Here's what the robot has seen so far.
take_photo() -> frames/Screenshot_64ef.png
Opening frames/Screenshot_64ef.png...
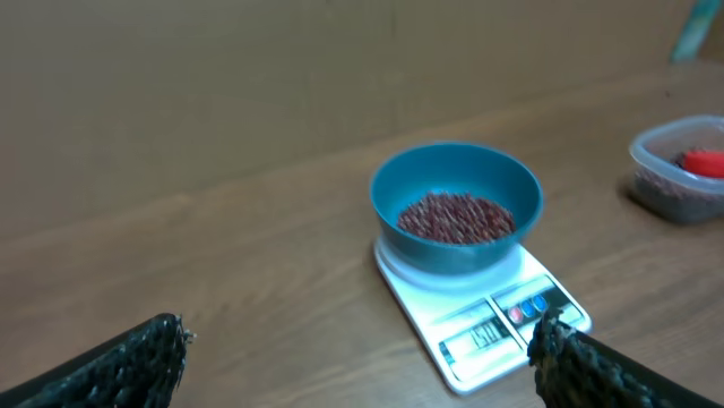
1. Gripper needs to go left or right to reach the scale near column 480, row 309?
right
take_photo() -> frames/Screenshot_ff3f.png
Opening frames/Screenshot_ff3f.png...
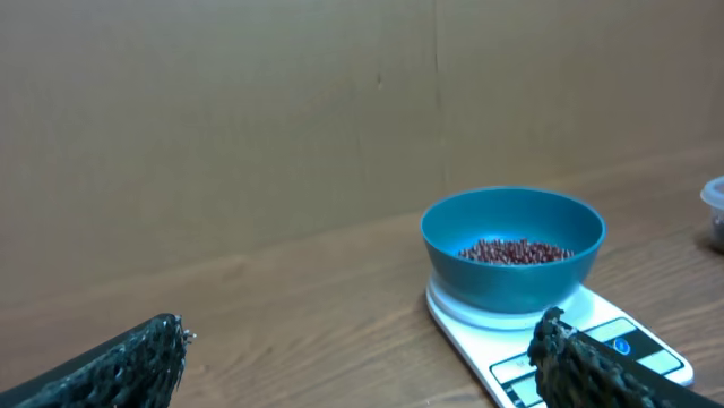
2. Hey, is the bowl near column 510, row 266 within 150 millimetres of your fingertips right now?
no
